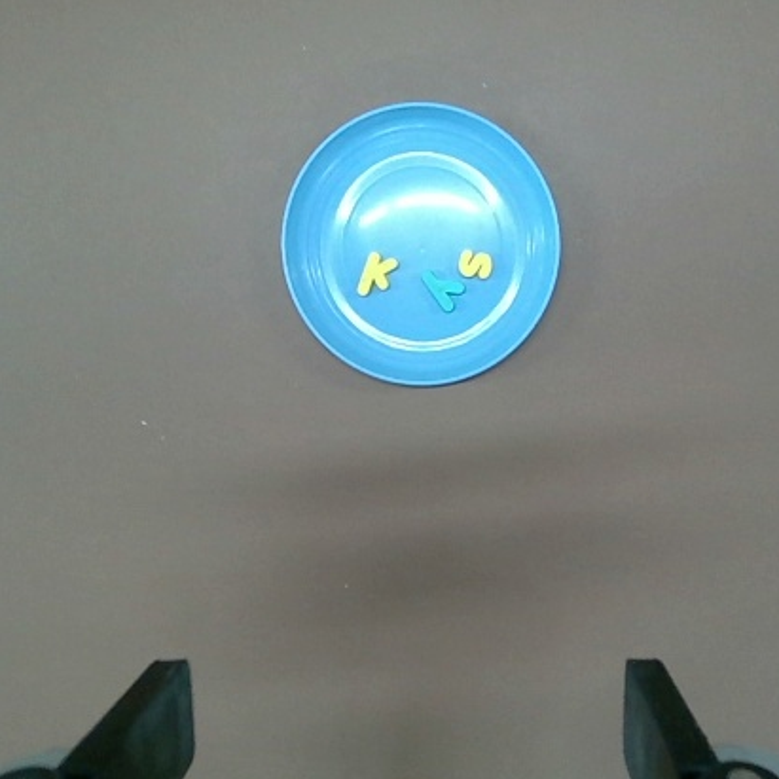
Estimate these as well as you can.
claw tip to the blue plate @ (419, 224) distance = 16.5 inches
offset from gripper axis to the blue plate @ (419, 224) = left by 0.7 inches; up by 6.2 inches
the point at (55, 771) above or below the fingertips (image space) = below
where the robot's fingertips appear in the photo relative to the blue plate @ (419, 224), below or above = below
